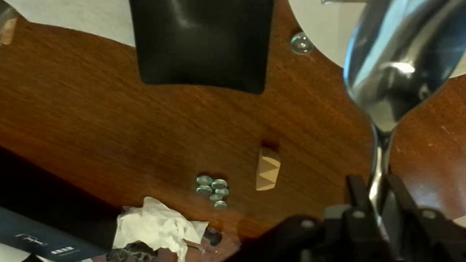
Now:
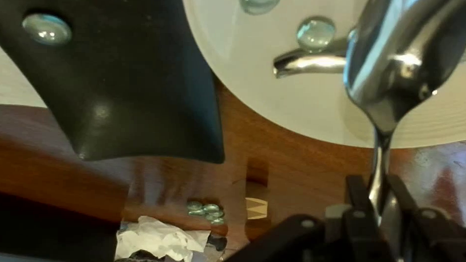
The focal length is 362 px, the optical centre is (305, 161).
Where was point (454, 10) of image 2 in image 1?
moved
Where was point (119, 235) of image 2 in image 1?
[120, 218]
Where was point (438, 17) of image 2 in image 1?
moved
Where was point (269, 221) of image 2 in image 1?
[268, 207]
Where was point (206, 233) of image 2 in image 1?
[204, 223]
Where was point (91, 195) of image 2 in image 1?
[109, 161]
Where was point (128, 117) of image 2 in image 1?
[194, 40]
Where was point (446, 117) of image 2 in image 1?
hidden
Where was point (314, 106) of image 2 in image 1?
[343, 40]
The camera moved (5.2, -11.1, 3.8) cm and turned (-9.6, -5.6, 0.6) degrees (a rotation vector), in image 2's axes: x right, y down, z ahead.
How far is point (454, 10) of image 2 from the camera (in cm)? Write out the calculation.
Same point in image 1: it moved, so can't triangulate
Estimated depth ≈ 12.1 cm
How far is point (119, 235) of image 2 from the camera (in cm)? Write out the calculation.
Same point in image 1: (120, 218)
Lens distortion: small
Corrected for the turn = (120, 218) rotated by (9.6, 5.6, -0.6) degrees = (165, 157)
Disparity in y = 157 - 235 = -78 px
Pixels from centre = 157 - 161 = -4 px
Depth = (focal length * move down - pixels from centre * move ahead) / disparity = (362 * (-11.1) - (-4) * 3.8) / (-78) = (-4018.2 - (-15.2)) / (-78) = -4003 / (-78) = 51.3 cm
